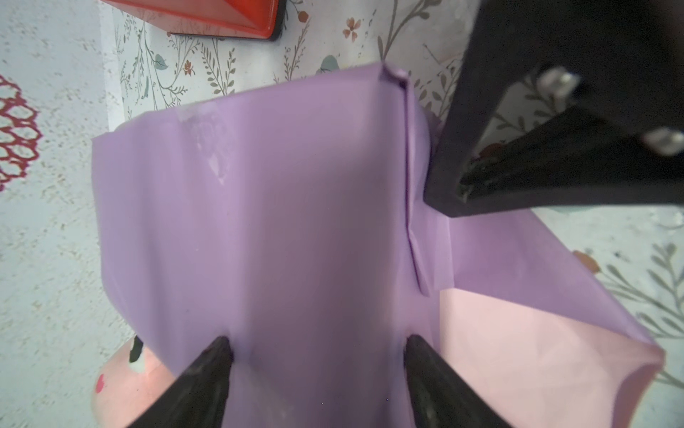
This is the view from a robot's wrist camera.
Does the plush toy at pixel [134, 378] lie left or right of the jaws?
The answer is left.
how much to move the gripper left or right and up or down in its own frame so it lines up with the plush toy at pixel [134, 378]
It's 17.7 centimetres left and 14.8 centimetres down in the gripper's frame.
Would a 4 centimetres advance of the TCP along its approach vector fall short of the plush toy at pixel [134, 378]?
yes
